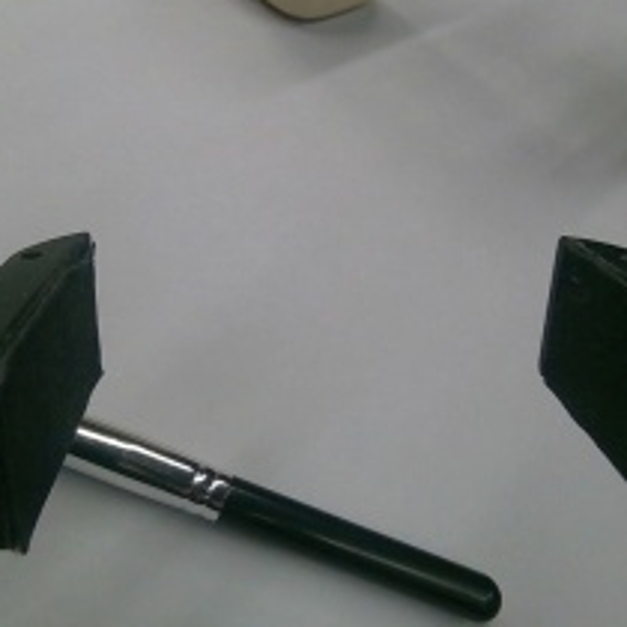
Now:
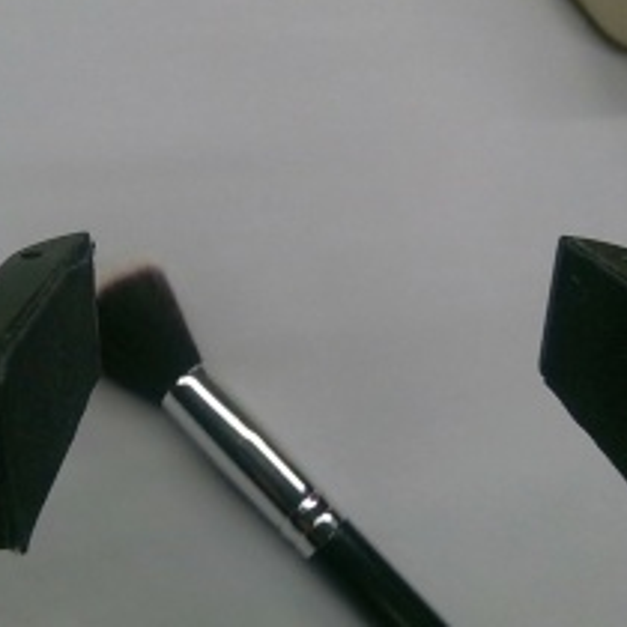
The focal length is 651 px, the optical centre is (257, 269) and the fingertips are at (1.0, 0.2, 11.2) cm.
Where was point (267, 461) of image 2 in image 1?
[143, 456]
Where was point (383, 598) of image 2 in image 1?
[313, 532]
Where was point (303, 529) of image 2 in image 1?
[201, 501]
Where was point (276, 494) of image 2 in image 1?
[162, 481]
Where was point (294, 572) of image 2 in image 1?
[209, 538]
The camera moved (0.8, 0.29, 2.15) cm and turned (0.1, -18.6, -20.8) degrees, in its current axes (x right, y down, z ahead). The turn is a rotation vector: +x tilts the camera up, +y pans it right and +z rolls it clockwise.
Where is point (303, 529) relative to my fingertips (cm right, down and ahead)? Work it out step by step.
Match in image 1: (201, 501)
Lens distortion: small
Corrected for the turn = (201, 501) rotated by (-0.1, 18.6, 20.8) degrees = (330, 506)
Parallax in x = 330 - 303 = 27 px
Pixels from centre = 330 - 257 = 73 px
Depth = (focal length × move right - pixels from centre × move ahead) / parallax = (651 × 0.8 - 73 × 2.15) / 27 = (520.8 - 156.95) / 27 = 363.85 / 27 = 13.5 cm
Right of the camera = (x - centre x) × depth / focal length = (303 - 257) × 13.5 / 651 = 1.0 cm
Down from the camera = (y - centre y) × depth / focal length = (529 - 269) × 13.5 / 651 = 5.4 cm
From the fingertips = (right, down, depth) - fingertips = (1.0, 5.4, 13.5) - (1.0, 0.2, 11.2) = (0.0, 5.2, 2.3) cm
Between the fingers? no
